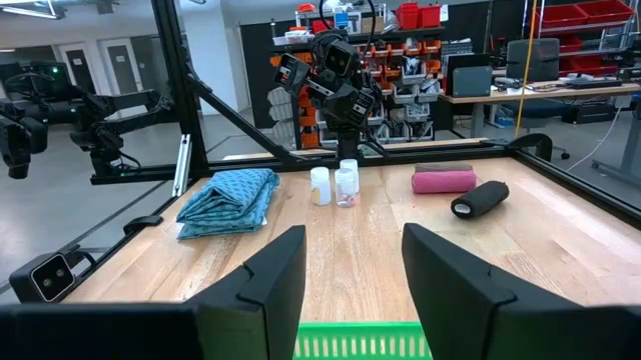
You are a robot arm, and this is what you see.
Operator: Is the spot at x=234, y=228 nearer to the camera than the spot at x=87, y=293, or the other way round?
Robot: Of the two, the spot at x=87, y=293 and the spot at x=234, y=228, the one nearest the camera is the spot at x=87, y=293.
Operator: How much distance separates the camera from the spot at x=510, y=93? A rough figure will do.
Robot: The image puts the spot at x=510, y=93 at a depth of 2.2 m.
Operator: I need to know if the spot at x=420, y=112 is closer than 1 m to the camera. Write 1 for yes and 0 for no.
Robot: 0
